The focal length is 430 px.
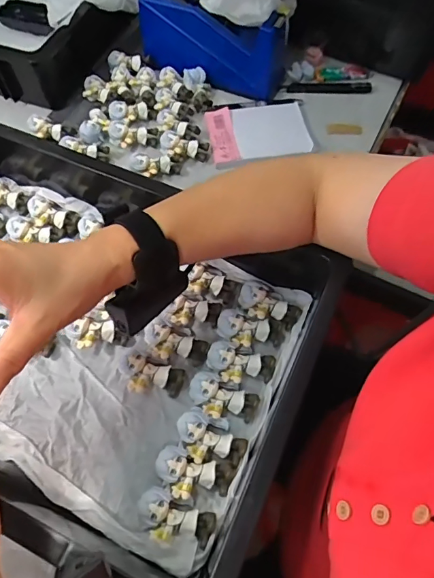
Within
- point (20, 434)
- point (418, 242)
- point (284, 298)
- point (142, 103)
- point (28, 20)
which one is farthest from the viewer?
point (28, 20)

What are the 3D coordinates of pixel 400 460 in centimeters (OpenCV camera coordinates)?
(11.1, 10.4, 26.2)

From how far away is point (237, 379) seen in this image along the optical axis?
38.6 cm

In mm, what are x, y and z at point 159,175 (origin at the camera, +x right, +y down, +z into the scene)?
(-68, -135, 510)

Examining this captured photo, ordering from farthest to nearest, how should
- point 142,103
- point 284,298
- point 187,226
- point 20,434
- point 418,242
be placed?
point 142,103
point 284,298
point 20,434
point 187,226
point 418,242

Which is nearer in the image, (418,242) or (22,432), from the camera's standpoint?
(418,242)

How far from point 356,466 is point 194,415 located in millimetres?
137

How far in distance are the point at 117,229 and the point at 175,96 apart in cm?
29.7

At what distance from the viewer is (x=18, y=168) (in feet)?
1.62

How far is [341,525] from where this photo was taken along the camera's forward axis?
278mm

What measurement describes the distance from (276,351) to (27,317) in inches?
9.34

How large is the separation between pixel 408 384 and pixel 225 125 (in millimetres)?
380

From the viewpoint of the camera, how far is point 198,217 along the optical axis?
328 millimetres

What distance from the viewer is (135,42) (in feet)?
1.83

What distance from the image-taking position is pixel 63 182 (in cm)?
48.7

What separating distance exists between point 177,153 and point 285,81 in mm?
162

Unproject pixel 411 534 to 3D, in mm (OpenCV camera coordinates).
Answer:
(109, 138, 242)

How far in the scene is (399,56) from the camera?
0.55 m

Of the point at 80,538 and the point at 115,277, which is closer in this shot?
the point at 115,277

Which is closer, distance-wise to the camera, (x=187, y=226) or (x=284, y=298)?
(x=187, y=226)

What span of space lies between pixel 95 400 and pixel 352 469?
0.23m

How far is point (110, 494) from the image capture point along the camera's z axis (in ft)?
1.17

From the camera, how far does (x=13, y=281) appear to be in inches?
9.91
